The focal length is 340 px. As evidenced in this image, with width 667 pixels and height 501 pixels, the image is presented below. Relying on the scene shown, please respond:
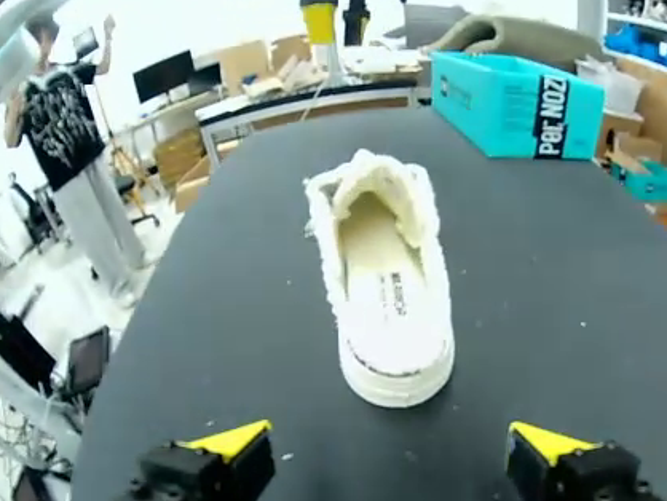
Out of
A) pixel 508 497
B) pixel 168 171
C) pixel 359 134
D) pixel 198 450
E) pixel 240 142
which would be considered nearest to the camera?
pixel 198 450

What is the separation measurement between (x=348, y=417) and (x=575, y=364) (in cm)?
16.9

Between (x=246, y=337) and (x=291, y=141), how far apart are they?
0.50 meters

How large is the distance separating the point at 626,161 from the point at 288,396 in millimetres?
1849

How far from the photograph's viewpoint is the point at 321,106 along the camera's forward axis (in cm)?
137.9

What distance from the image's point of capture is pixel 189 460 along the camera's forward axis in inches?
2.40

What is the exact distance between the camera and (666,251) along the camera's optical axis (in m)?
0.26

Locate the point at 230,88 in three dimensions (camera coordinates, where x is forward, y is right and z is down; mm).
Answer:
(1698, -610, -934)

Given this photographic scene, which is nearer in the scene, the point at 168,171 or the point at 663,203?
the point at 663,203

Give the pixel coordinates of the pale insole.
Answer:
(388, 294)

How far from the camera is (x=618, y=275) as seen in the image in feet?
0.80

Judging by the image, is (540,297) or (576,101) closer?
(540,297)

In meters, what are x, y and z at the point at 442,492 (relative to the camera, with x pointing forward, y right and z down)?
(0.143, 0.057, 0.134)

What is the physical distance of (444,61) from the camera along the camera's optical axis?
0.58 meters

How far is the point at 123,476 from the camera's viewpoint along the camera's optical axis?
0.18 metres

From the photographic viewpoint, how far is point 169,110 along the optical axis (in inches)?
98.78

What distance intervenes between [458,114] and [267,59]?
1.45m

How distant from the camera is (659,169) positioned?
1.06m
